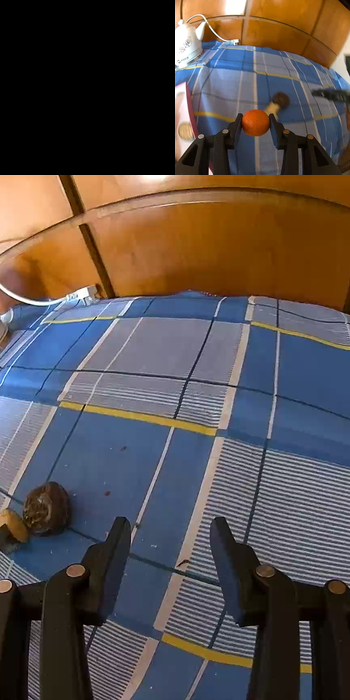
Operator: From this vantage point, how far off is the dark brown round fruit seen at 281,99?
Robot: approx. 0.19m
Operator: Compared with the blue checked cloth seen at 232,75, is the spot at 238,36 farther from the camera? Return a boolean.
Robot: true
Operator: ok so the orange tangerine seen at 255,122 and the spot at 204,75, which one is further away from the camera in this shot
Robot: the spot at 204,75
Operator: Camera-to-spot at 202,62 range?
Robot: approx. 0.22m
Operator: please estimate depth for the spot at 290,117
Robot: approx. 0.19m
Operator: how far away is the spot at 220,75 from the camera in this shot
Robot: approx. 0.21m
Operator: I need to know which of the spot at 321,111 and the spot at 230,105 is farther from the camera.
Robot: the spot at 321,111
